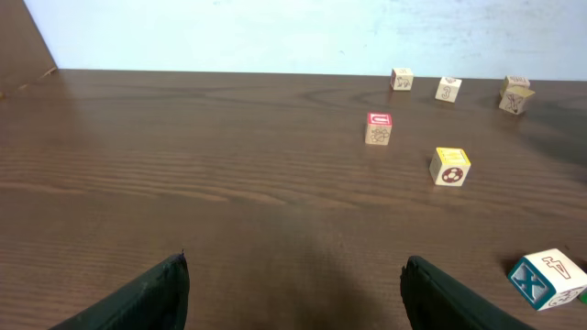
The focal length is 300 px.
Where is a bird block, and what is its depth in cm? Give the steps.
Location: (547, 278)
Endpoints: (526, 298), (569, 259)
Size in the image = √((569 − 526)² + (298 − 259)²) = 58 px
Actual size ≈ 4.1 cm
Distance from the camera = focal length × actual size / size in the image = 300 × 4.1 / 58 = 21.2 cm
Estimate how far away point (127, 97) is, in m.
0.504
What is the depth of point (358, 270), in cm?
24.6
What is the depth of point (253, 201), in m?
0.310
